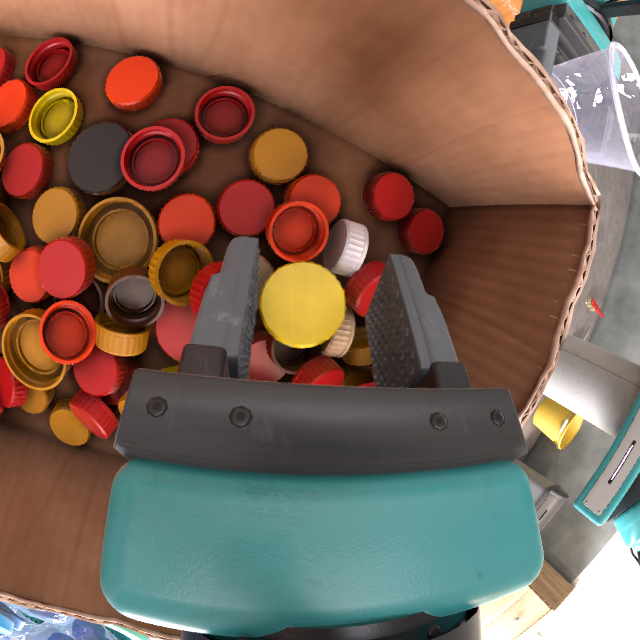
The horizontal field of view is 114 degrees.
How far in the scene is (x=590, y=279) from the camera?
1486 mm

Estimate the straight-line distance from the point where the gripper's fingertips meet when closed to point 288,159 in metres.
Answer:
0.071

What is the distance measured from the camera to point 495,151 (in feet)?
0.404

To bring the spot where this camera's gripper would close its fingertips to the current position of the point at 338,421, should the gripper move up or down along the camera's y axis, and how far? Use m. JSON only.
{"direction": "down", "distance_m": 0.036}

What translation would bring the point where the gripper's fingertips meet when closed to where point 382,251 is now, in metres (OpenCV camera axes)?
(0.040, -0.028, 0.068)

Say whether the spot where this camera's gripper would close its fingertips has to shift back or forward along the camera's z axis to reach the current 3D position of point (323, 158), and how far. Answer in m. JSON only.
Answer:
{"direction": "forward", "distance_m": 0.037}

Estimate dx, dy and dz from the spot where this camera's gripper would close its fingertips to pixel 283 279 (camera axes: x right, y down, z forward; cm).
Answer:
(-1.7, -0.4, 2.5)

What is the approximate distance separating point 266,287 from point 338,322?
39 mm

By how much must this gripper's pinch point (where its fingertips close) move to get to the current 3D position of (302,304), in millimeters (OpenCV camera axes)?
(-8, 8, 25)

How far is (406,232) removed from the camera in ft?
0.620

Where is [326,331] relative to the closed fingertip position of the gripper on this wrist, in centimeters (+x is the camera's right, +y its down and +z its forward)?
(0.4, 2.1, 2.6)

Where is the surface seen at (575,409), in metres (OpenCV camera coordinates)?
(0.588, 0.206, 0.558)

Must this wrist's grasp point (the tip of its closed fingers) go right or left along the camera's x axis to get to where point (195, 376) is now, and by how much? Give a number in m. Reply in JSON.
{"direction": "left", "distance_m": 0.026}

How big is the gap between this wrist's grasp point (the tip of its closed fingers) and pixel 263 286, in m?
0.047

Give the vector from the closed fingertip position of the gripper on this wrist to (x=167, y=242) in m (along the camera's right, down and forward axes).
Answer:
(-0.070, -0.020, 0.004)

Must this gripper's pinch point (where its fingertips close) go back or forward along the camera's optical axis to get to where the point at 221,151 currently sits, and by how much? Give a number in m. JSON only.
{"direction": "forward", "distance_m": 0.018}

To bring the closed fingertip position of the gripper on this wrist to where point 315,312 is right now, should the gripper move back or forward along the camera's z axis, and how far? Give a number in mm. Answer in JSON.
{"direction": "forward", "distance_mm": 26}

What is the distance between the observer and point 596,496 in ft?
1.177

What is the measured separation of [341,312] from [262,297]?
0.129 feet

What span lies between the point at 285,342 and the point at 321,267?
4.1 cm
